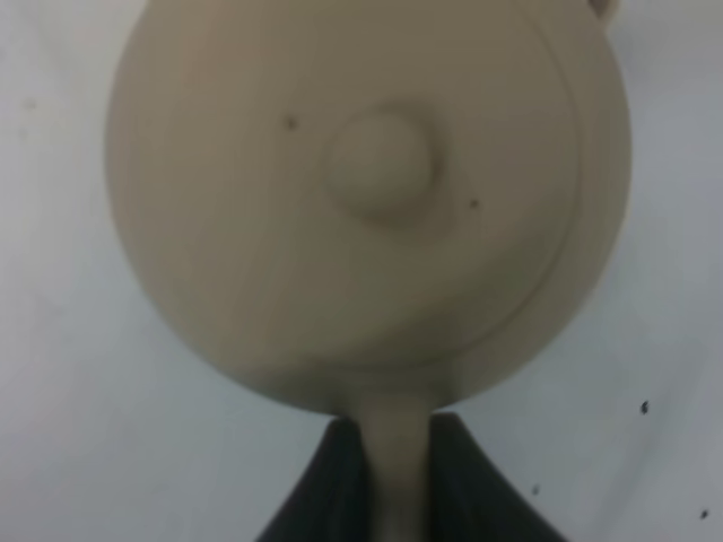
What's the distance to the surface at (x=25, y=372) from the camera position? ~21.9 centimetres
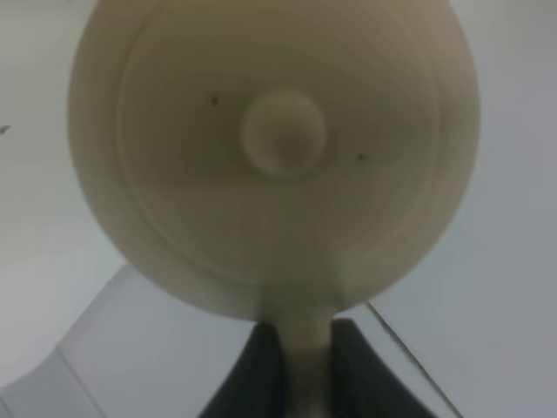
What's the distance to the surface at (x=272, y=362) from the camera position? ~9.6 centimetres
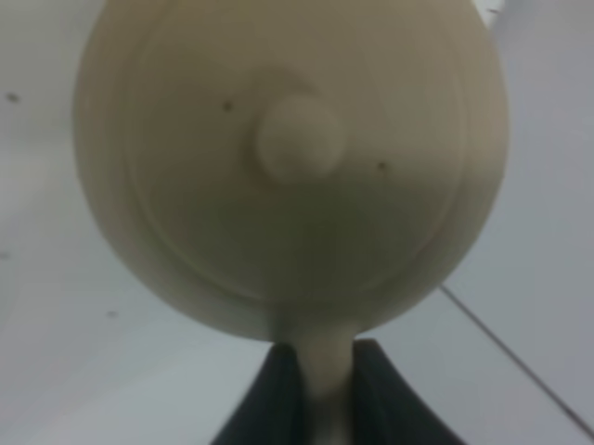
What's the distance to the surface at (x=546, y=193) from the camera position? ~38.7 centimetres
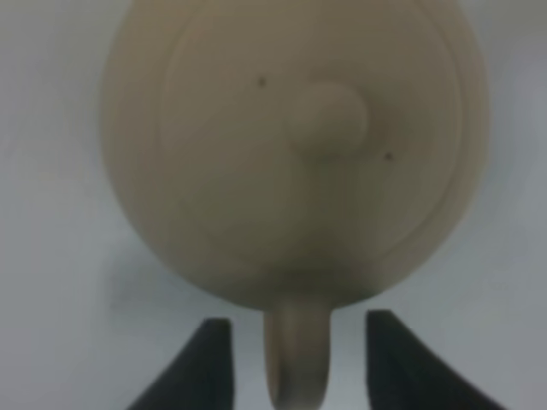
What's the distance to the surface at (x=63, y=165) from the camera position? ~16.3 centimetres
